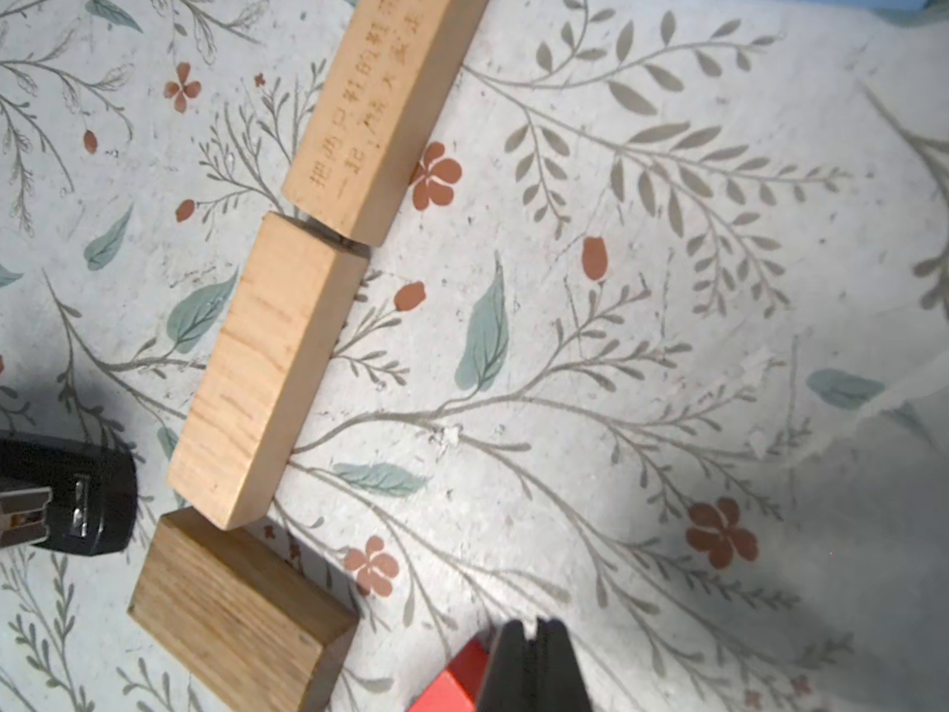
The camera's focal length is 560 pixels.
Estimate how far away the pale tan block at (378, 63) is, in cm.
13.4
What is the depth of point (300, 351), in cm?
14.1
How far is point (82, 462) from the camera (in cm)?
17.2
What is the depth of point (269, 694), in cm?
13.8
